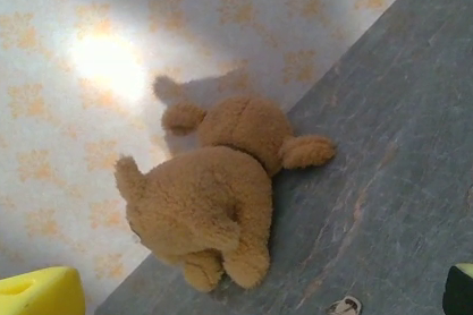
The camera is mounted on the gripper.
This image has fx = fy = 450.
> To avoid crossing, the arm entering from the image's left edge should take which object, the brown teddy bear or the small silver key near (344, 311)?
the brown teddy bear
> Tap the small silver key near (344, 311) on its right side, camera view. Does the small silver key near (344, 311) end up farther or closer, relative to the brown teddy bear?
closer
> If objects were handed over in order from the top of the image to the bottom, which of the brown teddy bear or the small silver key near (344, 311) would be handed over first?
the brown teddy bear
